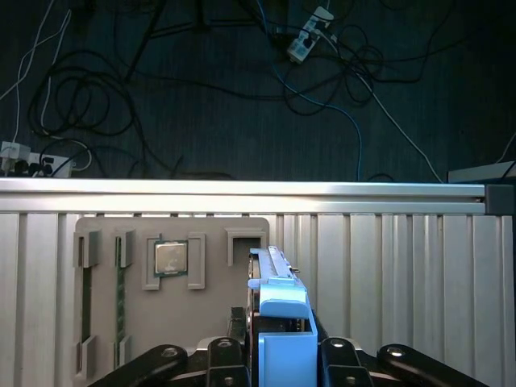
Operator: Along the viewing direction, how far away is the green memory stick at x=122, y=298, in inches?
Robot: 13.1
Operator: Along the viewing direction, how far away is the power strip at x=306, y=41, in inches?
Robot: 48.2
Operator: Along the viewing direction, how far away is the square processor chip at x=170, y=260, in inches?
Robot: 13.3
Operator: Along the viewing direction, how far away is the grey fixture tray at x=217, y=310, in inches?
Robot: 13.7
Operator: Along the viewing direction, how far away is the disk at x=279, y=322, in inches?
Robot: 4.6
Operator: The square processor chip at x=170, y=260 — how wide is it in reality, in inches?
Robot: 1.3
